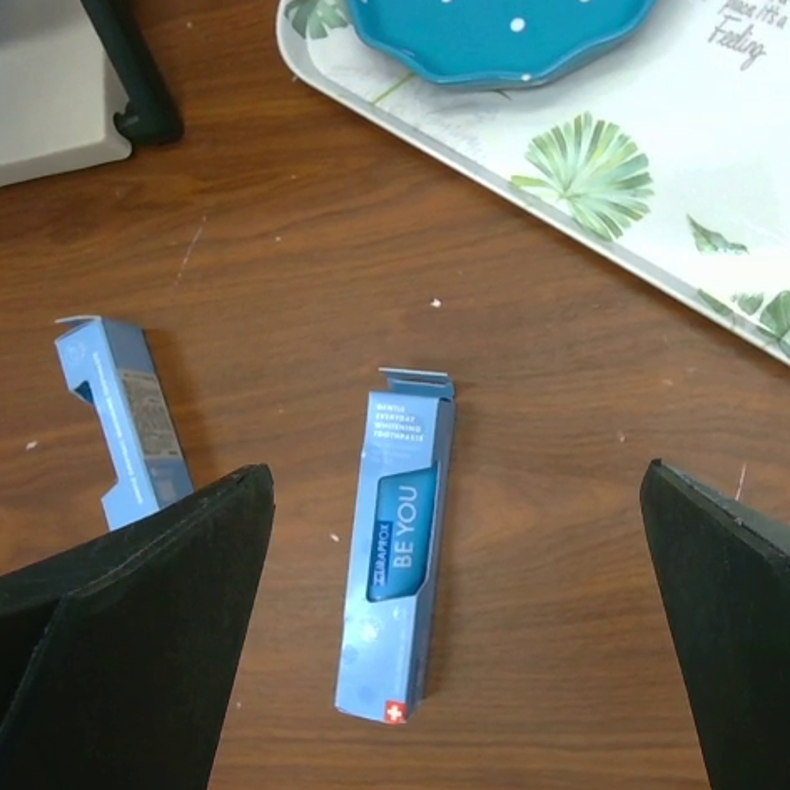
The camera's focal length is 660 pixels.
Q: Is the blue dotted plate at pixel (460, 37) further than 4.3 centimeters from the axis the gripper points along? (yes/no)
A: no
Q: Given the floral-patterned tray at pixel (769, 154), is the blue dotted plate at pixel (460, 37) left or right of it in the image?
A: left
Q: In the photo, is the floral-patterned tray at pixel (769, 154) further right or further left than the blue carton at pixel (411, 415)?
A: right
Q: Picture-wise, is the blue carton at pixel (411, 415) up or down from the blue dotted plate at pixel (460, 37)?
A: down
